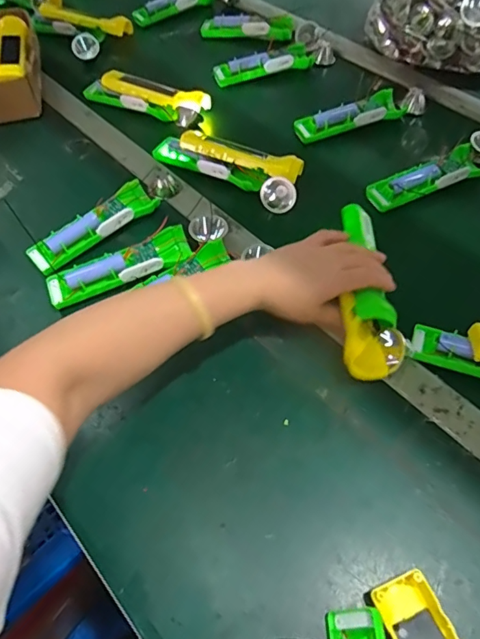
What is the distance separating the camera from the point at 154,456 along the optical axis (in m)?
0.428

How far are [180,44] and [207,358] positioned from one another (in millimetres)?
751

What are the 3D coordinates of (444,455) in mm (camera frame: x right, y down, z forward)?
(181, 120, 418)

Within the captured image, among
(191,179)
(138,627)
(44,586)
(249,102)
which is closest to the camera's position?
(138,627)

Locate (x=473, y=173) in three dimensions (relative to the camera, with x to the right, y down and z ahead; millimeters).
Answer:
(295, -185, 598)

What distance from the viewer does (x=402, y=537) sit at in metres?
0.386

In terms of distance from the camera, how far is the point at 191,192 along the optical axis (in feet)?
2.029

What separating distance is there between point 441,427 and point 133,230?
0.411 meters

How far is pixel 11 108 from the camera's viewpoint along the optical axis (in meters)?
0.709

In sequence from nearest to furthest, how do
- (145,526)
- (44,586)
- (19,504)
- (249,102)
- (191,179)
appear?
(19,504) → (145,526) → (44,586) → (191,179) → (249,102)

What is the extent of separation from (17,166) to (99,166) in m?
0.113

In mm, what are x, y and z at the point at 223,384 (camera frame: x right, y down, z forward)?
(-16, 64, 466)

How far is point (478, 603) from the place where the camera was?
355mm

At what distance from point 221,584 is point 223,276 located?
0.251 m

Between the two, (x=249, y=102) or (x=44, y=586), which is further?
(x=249, y=102)

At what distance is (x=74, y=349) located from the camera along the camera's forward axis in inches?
13.15

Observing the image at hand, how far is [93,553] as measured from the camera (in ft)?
1.272

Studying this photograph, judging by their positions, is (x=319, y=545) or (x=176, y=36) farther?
(x=176, y=36)

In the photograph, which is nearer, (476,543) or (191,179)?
(476,543)

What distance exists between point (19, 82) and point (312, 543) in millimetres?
713

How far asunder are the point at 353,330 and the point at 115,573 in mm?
289

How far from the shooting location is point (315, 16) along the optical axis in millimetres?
854

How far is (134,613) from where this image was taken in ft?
1.193
